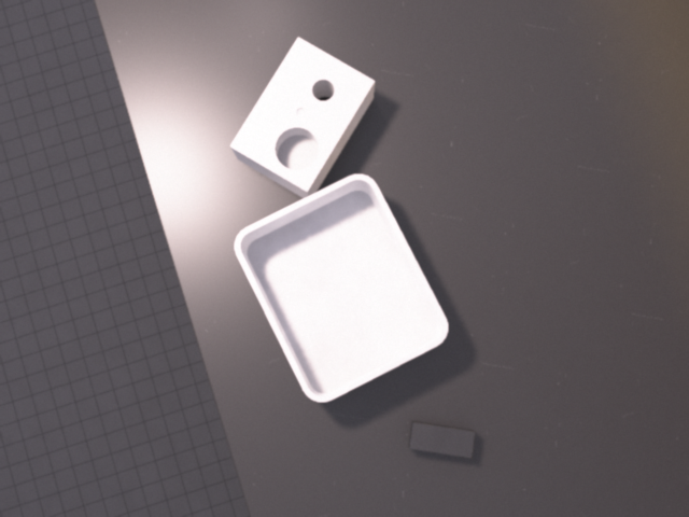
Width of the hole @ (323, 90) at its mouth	0.026m
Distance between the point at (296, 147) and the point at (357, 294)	0.183m
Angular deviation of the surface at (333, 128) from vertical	90 deg
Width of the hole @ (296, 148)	0.049m
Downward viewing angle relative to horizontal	83 deg
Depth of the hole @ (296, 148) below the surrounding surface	0.033m
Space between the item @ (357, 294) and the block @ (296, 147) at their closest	0.006m
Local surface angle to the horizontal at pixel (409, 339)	0 deg
